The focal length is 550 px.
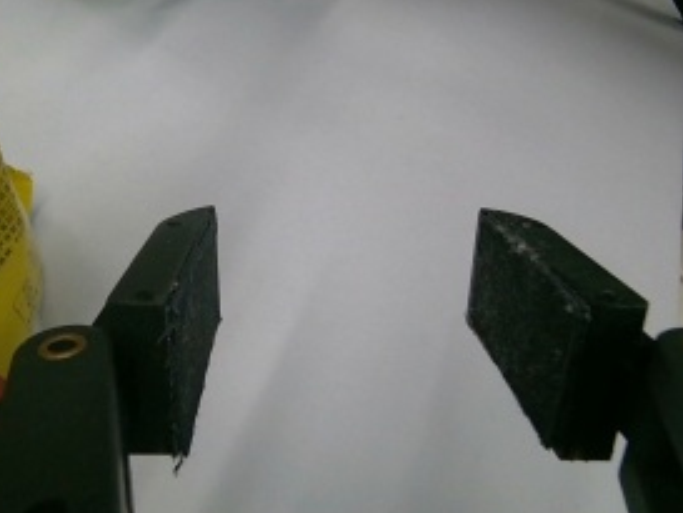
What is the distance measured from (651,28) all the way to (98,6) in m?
0.32

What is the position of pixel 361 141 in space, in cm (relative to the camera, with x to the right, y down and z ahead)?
(0.8, -5.1, 24.2)

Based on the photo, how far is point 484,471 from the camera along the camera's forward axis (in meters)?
0.19

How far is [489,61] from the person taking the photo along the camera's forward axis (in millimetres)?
290

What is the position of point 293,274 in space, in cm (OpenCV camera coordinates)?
(-1.8, 0.6, 20.2)

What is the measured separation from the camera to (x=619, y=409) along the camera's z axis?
0.08 metres

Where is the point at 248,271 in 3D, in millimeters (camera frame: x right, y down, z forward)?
(-34, 5, 198)

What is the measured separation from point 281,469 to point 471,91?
20.1 cm

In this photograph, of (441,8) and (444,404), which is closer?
(444,404)

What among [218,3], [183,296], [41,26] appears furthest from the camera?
[218,3]

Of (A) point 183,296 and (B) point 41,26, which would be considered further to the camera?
(B) point 41,26

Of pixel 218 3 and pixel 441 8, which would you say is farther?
pixel 441 8

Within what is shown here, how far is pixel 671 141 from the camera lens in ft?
0.97

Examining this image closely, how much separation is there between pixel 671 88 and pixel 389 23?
0.17 metres

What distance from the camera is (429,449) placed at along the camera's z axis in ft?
0.61

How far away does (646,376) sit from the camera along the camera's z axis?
7.6 centimetres

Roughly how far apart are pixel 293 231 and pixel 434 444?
0.299 ft

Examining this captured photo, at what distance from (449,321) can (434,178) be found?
0.07 m

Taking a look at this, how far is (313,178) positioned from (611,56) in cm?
20.6

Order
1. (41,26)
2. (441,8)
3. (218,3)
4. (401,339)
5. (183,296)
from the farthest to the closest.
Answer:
(441,8)
(218,3)
(41,26)
(401,339)
(183,296)

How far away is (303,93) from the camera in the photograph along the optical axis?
24.6 cm

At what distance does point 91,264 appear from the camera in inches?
7.19

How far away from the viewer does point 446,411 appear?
0.19 m
